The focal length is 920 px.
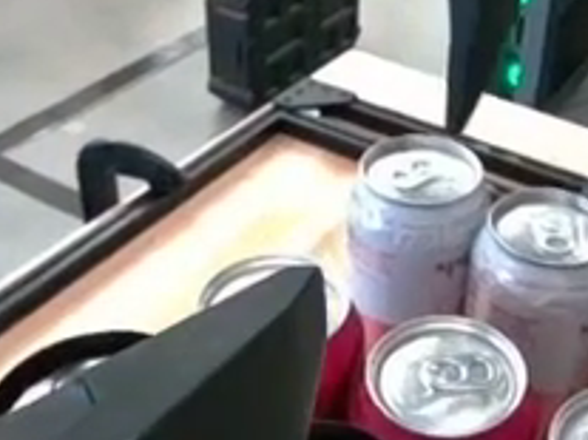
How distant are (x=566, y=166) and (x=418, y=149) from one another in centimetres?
48.8

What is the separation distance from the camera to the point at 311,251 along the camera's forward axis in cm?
79.1

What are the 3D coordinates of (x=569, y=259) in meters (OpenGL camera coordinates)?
(0.110, -0.017, -0.359)

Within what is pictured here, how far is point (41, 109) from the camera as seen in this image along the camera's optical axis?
8.708ft

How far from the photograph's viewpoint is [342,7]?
274.1 cm

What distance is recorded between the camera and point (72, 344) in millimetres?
290

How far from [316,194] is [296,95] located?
0.151m

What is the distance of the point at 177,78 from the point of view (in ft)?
9.127

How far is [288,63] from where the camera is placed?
2.620m

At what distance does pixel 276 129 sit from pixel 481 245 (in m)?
0.569

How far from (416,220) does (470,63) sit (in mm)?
72

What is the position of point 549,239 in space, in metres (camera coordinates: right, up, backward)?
(0.105, -0.009, -0.370)

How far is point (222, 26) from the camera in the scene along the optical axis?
8.049 feet

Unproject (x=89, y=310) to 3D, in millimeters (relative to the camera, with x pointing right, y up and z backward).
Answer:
(-144, -65, -741)

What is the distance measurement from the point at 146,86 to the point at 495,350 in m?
2.512

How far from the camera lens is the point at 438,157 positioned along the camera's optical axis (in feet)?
1.372

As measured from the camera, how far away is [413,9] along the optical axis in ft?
10.331
